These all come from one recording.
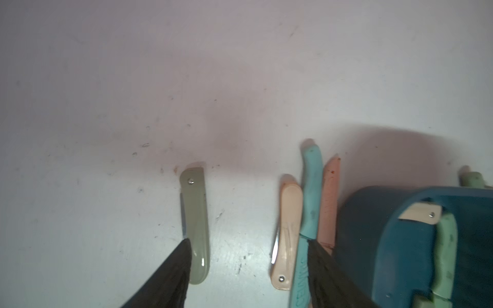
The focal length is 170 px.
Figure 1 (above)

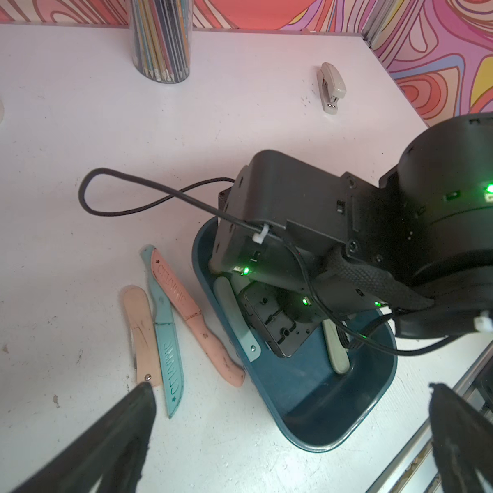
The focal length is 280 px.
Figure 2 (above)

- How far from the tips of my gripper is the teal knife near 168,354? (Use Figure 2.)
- Estimated at 22.6 centimeters.
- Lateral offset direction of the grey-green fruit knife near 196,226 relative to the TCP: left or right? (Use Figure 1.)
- Easy: left.
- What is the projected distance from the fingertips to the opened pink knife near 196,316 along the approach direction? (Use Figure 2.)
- Looks like 16.9 centimeters.
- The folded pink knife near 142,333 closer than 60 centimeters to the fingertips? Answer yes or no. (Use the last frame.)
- Yes
